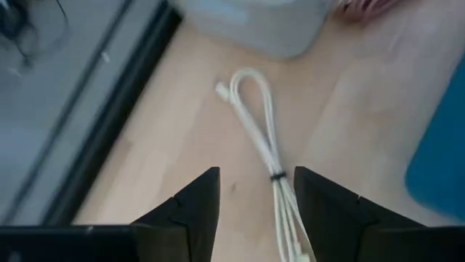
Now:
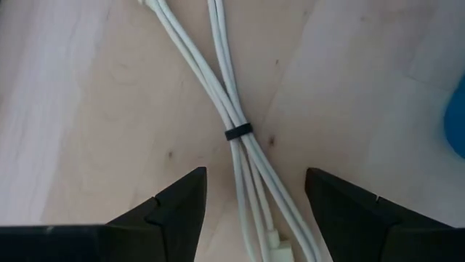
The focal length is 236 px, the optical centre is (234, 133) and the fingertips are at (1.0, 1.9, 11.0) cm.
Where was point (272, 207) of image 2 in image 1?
[296, 226]
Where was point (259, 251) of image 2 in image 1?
[289, 259]
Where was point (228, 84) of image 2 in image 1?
[272, 142]
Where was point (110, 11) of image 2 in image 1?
[205, 99]
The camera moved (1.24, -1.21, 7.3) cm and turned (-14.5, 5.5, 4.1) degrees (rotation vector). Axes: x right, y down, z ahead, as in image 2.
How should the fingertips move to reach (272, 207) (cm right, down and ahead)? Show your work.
Match in image 1: (296, 226)
Lens distortion: small
Corrected for the turn = (296, 226) rotated by (14.5, -5.5, -4.1) degrees = (273, 157)
Shift in y = 157 - 207 = -50 px
Pixels from centre = 157 - 133 = 24 px
Depth = (focal length * move down - pixels from centre * move ahead) / shift = (236 * (-1.21) - 24 * 7.3) / (-50) = (-285.56 - 175.2) / (-50) = -460.76 / (-50) = 9.2 cm
Right of the camera = (x - centre x) * depth / focal length = (272 - 234) * 9.2 / 236 = 1.5 cm
Down from the camera = (y - centre y) * depth / focal length = (207 - 133) * 9.2 / 236 = 2.9 cm
Offset = (right, down, depth) - fingertips = (1.5, 2.9, 9.2) - (1.0, 1.9, 11.0) = (0.5, 1.0, -1.8) cm
Would closing now pinch that exact spot? yes
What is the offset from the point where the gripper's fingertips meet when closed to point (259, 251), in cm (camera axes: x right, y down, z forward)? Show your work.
Match in image 1: (289, 259)
Lens distortion: small
Corrected for the turn = (289, 259) rotated by (14.5, -5.5, -4.1) degrees = (268, 186)
Shift in y = 186 - 251 = -65 px
Pixels from centre = 186 - 133 = 53 px
Depth = (focal length * move down - pixels from centre * move ahead) / shift = (236 * (-1.21) - 53 * 7.3) / (-65) = (-285.56 - 386.9) / (-65) = -672.46 / (-65) = 10.3 cm
Right of the camera = (x - centre x) * depth / focal length = (259 - 234) * 10.3 / 236 = 1.1 cm
Down from the camera = (y - centre y) * depth / focal length = (251 - 133) * 10.3 / 236 = 5.2 cm
Offset = (right, down, depth) - fingertips = (1.1, 5.2, 10.3) - (1.0, 1.9, 11.0) = (0.1, 3.3, -0.7) cm
Would closing now pinch that exact spot? no
